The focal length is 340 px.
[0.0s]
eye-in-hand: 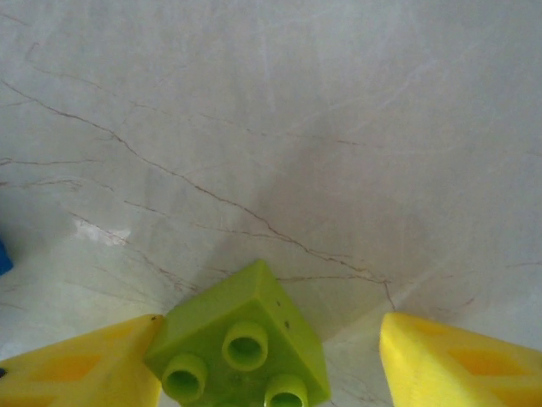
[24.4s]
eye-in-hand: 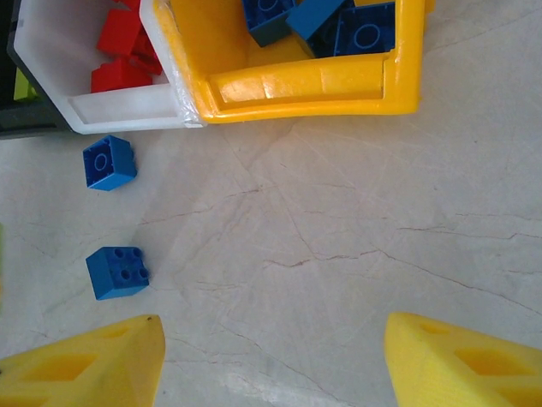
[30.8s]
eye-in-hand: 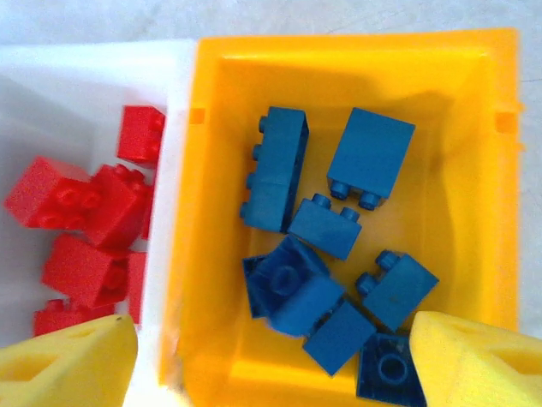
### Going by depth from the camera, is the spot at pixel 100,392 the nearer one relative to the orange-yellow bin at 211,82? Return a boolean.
True

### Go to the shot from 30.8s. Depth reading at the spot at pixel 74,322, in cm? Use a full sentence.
Looking through the camera, the spot at pixel 74,322 is about 18.7 cm away.

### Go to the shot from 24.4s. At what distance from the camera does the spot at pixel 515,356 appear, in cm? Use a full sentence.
The estimated depth of the spot at pixel 515,356 from the camera is 6.6 cm.

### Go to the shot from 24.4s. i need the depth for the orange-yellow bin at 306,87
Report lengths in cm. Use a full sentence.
Relative to the camera, the orange-yellow bin at 306,87 sits at a depth of 16.8 cm.

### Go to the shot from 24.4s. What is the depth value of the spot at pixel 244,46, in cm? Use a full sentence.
The spot at pixel 244,46 is at a depth of 22.1 cm.

